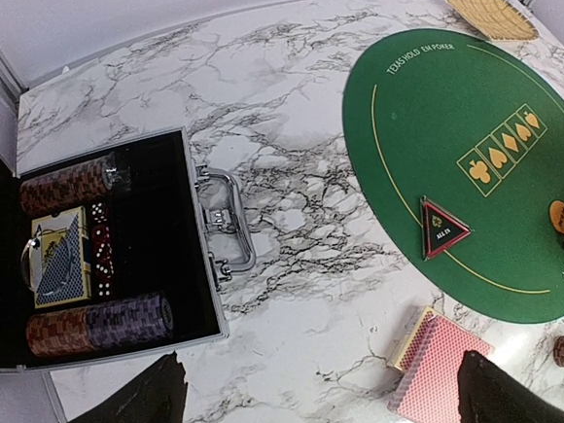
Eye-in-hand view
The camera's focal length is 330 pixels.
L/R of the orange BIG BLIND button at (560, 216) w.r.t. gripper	Right.
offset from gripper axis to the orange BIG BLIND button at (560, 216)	Right: 33.5 centimetres, down: 7.9 centimetres.
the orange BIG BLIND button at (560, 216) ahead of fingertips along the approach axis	26.7 centimetres.
